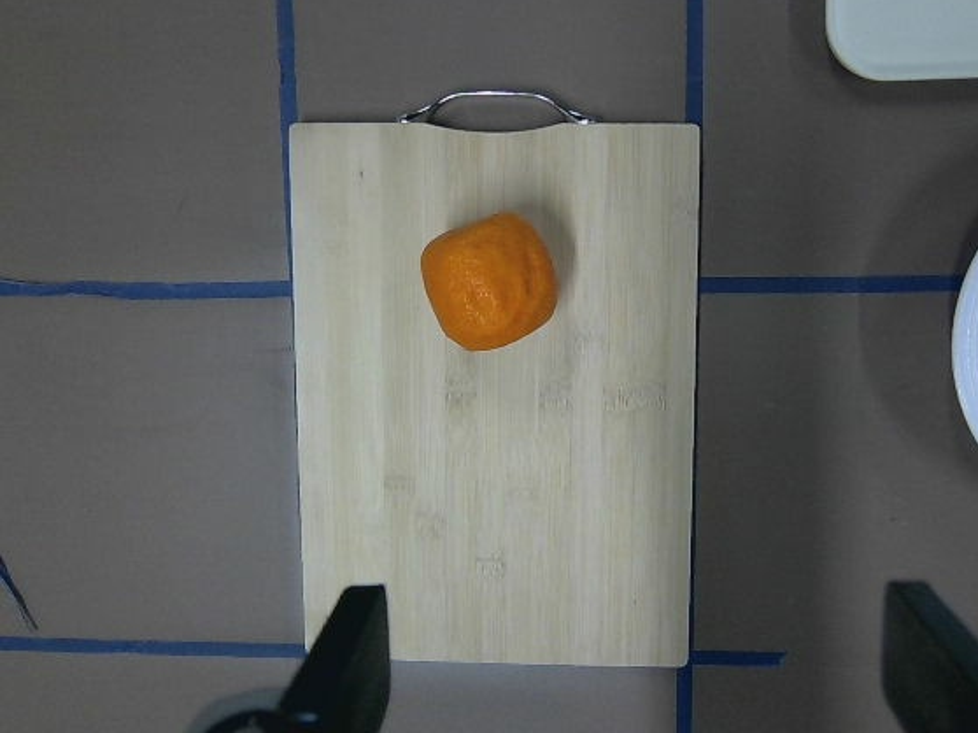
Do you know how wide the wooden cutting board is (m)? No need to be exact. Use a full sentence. The wooden cutting board is roughly 0.24 m across.
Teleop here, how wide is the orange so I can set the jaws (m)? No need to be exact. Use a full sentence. The orange measures 0.07 m across.
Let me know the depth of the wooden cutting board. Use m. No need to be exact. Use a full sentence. The range from the camera to the wooden cutting board is 0.50 m.
